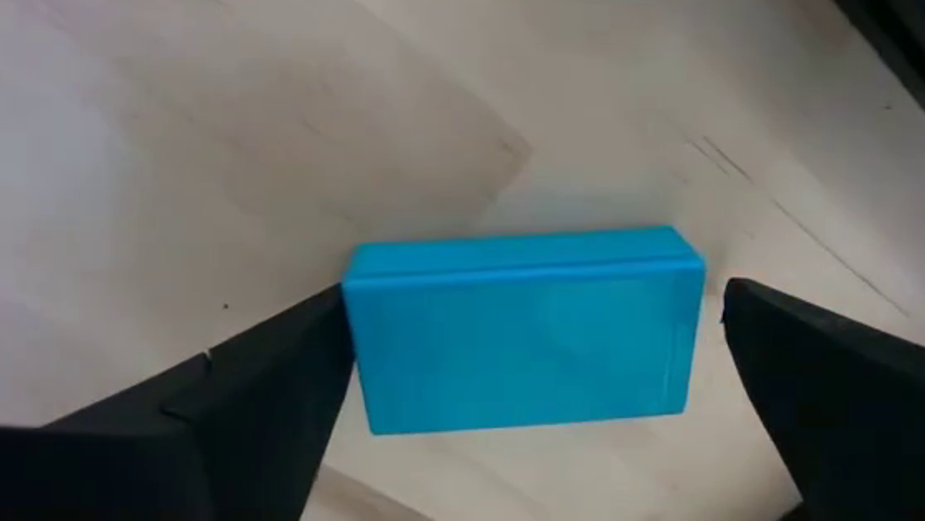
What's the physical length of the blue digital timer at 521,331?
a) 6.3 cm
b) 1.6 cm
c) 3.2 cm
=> a
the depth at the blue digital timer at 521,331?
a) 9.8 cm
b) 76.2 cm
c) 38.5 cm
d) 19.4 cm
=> a
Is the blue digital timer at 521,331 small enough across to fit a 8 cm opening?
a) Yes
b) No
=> a
